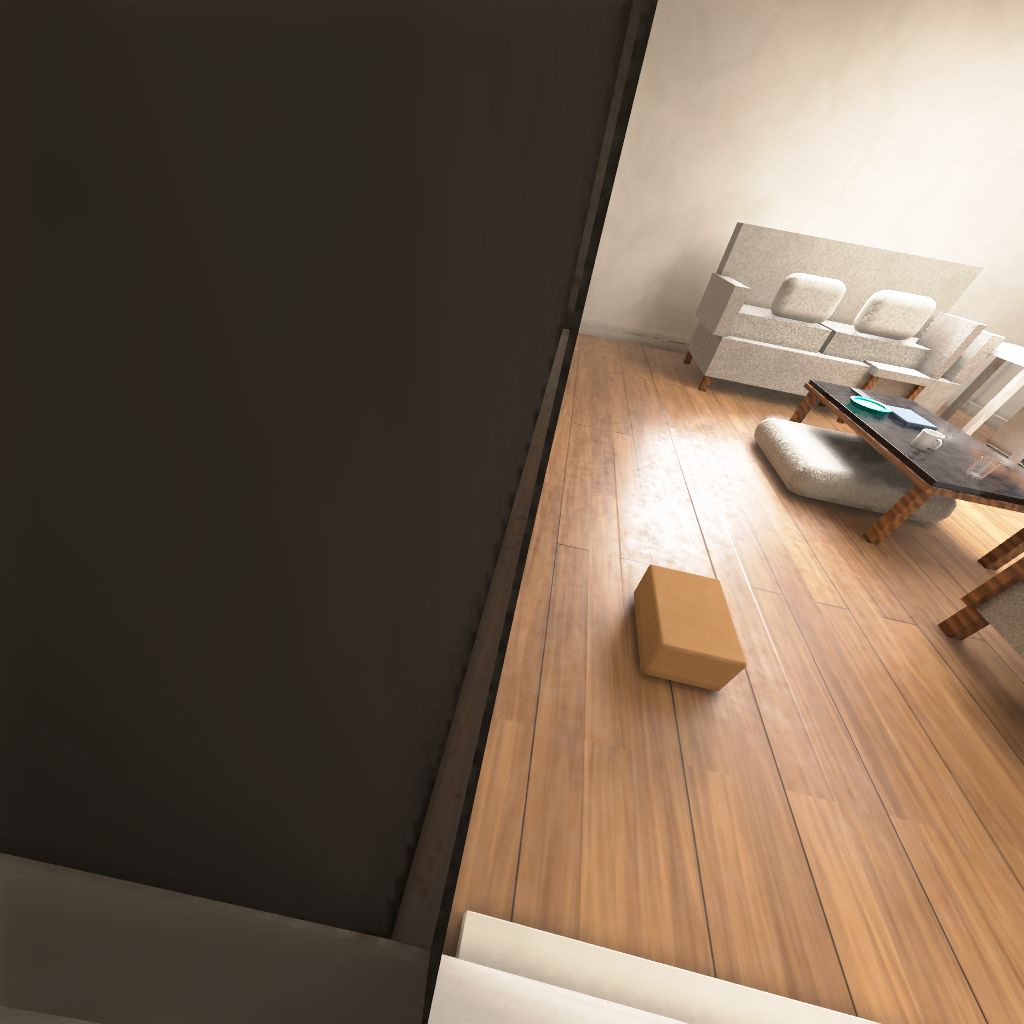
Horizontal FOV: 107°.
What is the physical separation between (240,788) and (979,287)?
6.084m

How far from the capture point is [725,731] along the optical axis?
112.4cm

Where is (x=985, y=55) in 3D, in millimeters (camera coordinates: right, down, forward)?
(3482, -3357, 2754)

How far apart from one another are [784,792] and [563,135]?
5.197 ft

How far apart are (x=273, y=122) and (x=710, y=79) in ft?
15.834

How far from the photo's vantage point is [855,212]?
337.7 cm

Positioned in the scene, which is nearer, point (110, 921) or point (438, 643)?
point (110, 921)

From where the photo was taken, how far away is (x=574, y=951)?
2.248ft

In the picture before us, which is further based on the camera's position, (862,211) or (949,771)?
(862,211)

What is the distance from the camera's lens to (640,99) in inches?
125.21

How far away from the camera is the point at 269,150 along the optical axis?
0.294ft

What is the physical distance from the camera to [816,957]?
793mm

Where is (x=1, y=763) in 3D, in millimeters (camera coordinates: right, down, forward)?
(-89, 44, 65)

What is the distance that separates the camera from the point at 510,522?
5.565ft

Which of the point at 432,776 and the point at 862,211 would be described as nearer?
the point at 432,776

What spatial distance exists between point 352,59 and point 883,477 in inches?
116.56

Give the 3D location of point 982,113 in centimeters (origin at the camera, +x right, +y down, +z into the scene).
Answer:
(366.6, -310.5, 291.7)

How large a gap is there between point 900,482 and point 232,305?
3037 millimetres

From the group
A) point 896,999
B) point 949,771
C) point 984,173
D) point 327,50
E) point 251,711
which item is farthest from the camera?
point 984,173

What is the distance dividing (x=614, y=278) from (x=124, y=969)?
15.885 ft

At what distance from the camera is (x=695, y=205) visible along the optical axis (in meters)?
3.533

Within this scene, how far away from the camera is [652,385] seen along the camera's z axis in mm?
3343

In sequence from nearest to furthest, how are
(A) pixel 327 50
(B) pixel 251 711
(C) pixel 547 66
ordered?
(A) pixel 327 50
(B) pixel 251 711
(C) pixel 547 66
